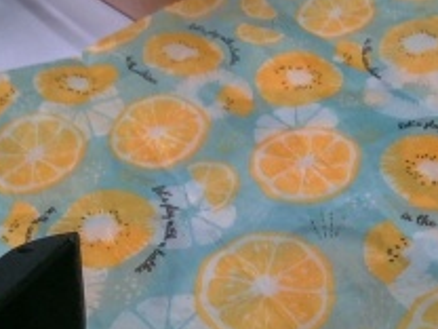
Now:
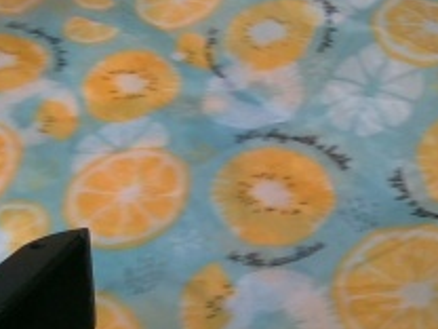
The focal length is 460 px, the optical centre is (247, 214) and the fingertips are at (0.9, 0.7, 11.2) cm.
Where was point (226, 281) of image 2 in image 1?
[401, 235]
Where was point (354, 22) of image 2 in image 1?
out of view
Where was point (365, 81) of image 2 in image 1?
out of view
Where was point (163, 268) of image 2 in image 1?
[343, 221]
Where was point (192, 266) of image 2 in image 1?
[369, 221]
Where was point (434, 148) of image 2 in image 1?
out of view
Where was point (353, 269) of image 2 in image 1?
out of view
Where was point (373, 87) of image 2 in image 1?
out of view
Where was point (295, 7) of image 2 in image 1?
out of view
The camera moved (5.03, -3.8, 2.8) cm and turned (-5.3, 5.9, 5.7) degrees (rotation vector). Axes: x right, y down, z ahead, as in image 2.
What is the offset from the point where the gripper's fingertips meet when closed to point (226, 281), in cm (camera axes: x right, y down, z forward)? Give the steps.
In image 1: (401, 235)
Lens distortion: small
Corrected for the turn = (401, 235) rotated by (5.3, -5.9, -5.7) degrees = (349, 180)
Disparity in x = 349 - 226 = 123 px
Pixels from centre = 349 - 247 = 102 px
Depth = (focal length × move right - pixels from centre × move ahead) / disparity = (460 × 5.03 - 102 × 2.8) / 123 = (2313.8 - 285.6) / 123 = 2028.2 / 123 = 16.5 cm
Right of the camera = (x - centre x) × depth / focal length = (226 - 247) × 16.5 / 460 = -0.8 cm
Down from the camera = (y - centre y) × depth / focal length = (281 - 214) × 16.5 / 460 = 2.4 cm
Offset = (right, down, depth) - fingertips = (-0.8, 2.4, 16.5) - (0.9, 0.7, 11.2) = (-1.7, 1.7, 5.3) cm
Would the fingertips close on that exact spot? no
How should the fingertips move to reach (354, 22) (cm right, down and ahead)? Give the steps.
In image 1: out of view, so can't triangulate
Depth ≈ 20.9 cm
Right of the camera = (x - centre x) × depth / focal length = (354 - 247) × 20.9 / 460 = 4.9 cm
Down from the camera = (y - centre y) × depth / focal length = (22 - 214) × 20.9 / 460 = -8.7 cm
Offset = (right, down, depth) - fingertips = (4.9, -8.7, 20.9) - (0.9, 0.7, 11.2) = (4.0, -9.4, 9.7) cm
Would the fingertips close on that exact spot? no
